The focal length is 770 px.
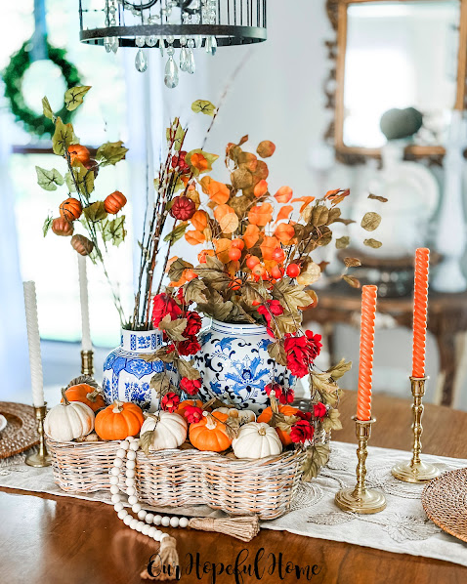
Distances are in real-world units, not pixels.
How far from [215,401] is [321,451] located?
0.19 m

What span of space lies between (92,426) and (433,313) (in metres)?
1.82

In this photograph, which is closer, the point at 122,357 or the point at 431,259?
the point at 122,357

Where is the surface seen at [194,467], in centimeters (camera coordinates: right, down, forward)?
(-6, 27, 121)

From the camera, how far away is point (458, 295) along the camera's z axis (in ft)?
9.29

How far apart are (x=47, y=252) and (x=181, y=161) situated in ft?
7.85

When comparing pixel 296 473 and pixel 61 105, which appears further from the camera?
pixel 61 105

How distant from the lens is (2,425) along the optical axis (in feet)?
5.19

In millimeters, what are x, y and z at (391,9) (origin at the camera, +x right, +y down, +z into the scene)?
(553, -991, 2703)

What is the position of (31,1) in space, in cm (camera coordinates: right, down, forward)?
(-86, -124, 328)

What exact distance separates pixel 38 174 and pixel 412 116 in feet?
5.83

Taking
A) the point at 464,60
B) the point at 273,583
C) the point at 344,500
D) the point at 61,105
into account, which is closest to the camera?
the point at 273,583

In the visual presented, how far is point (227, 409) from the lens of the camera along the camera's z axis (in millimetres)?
1245

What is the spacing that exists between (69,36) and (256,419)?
2.48 m

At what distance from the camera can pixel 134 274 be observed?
3281 millimetres

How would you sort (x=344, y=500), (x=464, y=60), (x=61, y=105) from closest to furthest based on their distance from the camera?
(x=344, y=500) → (x=464, y=60) → (x=61, y=105)

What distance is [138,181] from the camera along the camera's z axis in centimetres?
313

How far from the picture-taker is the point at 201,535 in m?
1.19

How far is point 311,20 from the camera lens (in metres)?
2.81

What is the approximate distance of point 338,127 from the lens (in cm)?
285

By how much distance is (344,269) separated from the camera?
2939mm

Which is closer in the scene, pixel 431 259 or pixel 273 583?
pixel 273 583

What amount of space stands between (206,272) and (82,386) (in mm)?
359
